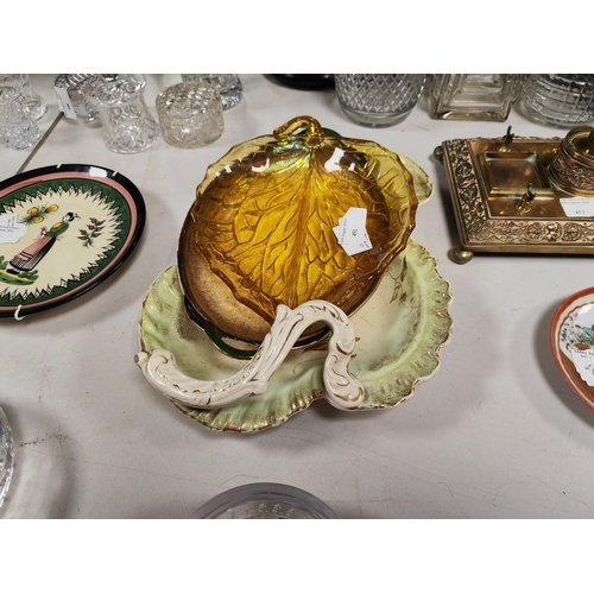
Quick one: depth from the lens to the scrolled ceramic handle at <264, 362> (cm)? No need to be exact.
41 cm.

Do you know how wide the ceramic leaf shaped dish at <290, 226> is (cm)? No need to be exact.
Around 17 cm, I'd say.

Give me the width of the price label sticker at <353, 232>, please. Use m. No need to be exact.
It measures about 0.03 m.

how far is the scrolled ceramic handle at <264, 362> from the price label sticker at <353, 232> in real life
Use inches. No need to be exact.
About 6 in.

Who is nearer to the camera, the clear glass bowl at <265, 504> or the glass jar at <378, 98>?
The clear glass bowl.

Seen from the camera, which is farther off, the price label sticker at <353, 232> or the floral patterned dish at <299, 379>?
That would be the price label sticker.

